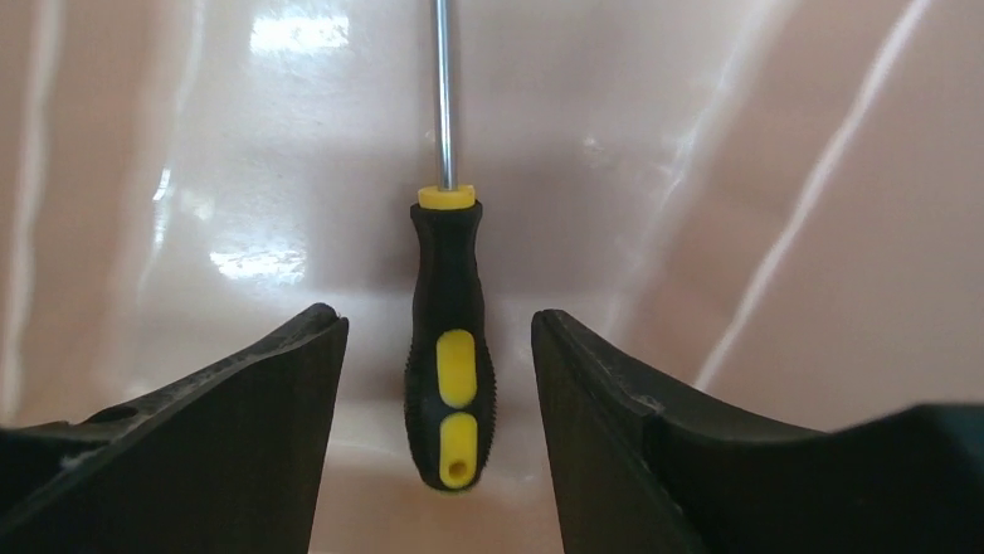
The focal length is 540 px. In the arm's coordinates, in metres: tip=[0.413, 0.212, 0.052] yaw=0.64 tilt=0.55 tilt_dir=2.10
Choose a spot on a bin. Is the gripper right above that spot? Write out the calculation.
Bin: at (735, 139)
Going straight down, the gripper lands at: (435, 300)
Offset right in the image ~ 0.096 m
Offset up in the image ~ 0.045 m
Image right, in the arm's axes = (cos(yaw), sin(yaw)) = (cos(0.64), sin(0.64)) = (0.802, 0.597)
Image up, in the arm's axes = (-sin(yaw), cos(yaw)) = (-0.597, 0.802)
Move = offset right * image right + offset up * image up = 0.096 * (0.802, 0.597) + 0.045 * (-0.597, 0.802) = (0.050, 0.093) m
Goal = tip + move = (0.413, 0.212) + (0.050, 0.093) = (0.463, 0.305) m
Length of the move = sqrt(0.050**2 + 0.093**2) = 0.106 m
Lined up (within 0.02 m)? 0.106 >= 0.02, so no
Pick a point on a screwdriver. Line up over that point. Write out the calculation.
Screwdriver: at (451, 365)
Going straight down, the gripper lands at: (435, 300)
Offset right in the image ~ 0.005 m
Offset up in the image ~ -0.019 m
Image right, in the arm's axes = (cos(yaw), sin(yaw)) = (cos(0.64), sin(0.64)) = (0.802, 0.597)
Image up, in the arm's axes = (-sin(yaw), cos(yaw)) = (-0.597, 0.802)
Move = offset right * image right + offset up * image up = 0.005 * (0.802, 0.597) + (-0.019) * (-0.597, 0.802) = (0.015, -0.012) m
Goal = tip + move = (0.413, 0.212) + (0.015, -0.012) = (0.428, 0.200) m
Length of the move = sqrt(0.015**2 + (-0.012)**2) = 0.019 m
Lined up already (within 0.02 m)? 0.019 < 0.02, so yes
